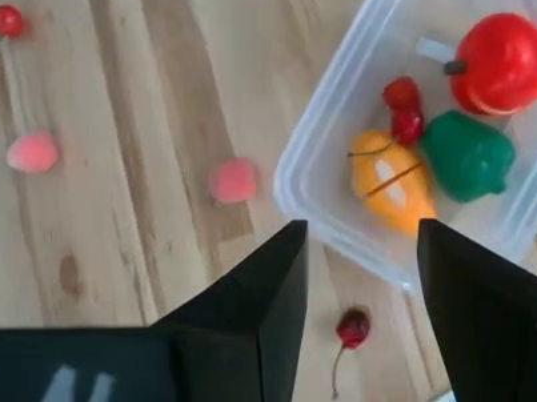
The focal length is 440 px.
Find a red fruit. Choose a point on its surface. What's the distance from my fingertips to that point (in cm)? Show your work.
Where the fingertips would meet: at (370, 237), depth ~ 10.9 cm
Red fruit: at (505, 63), depth ~ 23.5 cm
Ahead = object depth - fingertip depth = 23.5 - 10.9 = 12.6 cm
Right of the fingertips ~ 8.6 cm
Down from the fingertips ~ -7.3 cm
Total distance = sqrt(ahead**2 + right**2 + down**2) = sqrt(12.6**2 + 8.6**2 + (-7.3)**2) = 16.9 cm
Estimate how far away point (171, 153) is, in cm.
32.2
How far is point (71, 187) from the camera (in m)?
0.334
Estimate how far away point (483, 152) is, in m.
0.241
